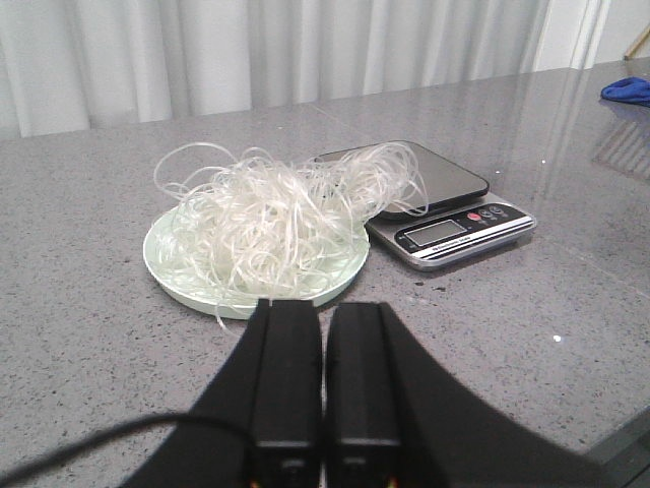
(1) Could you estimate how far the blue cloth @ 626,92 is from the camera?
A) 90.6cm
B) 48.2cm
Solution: A
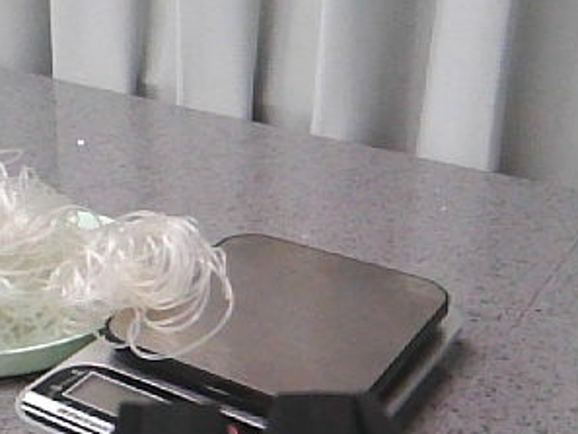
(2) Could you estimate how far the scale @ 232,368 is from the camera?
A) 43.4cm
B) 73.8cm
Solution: A
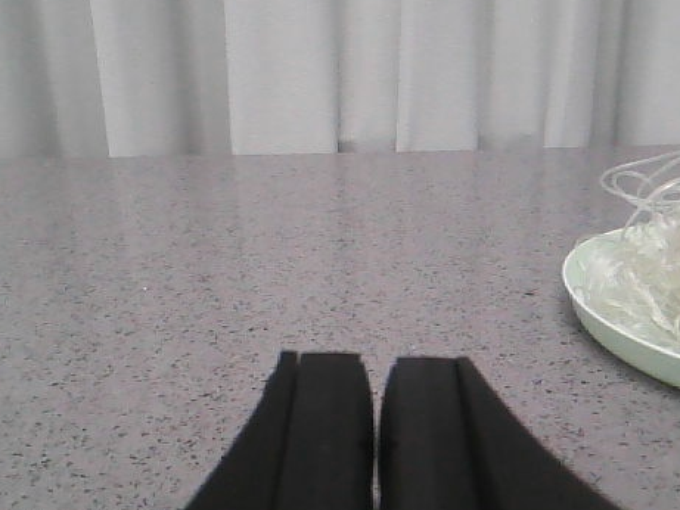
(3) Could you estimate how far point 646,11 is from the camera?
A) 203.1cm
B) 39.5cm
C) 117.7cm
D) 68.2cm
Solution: D
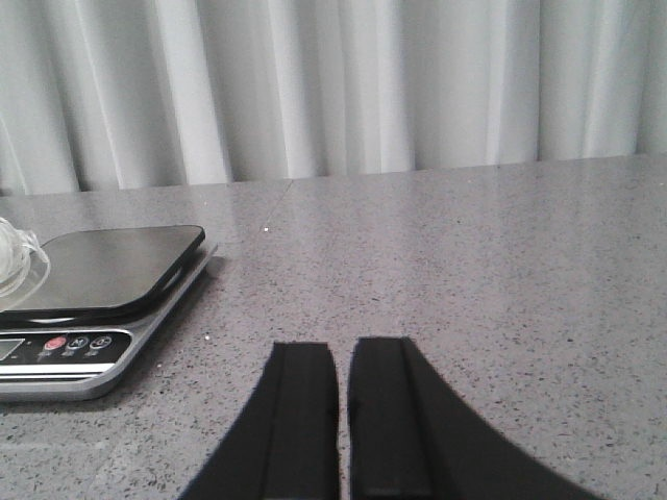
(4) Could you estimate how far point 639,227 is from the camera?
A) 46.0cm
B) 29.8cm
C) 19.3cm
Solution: A
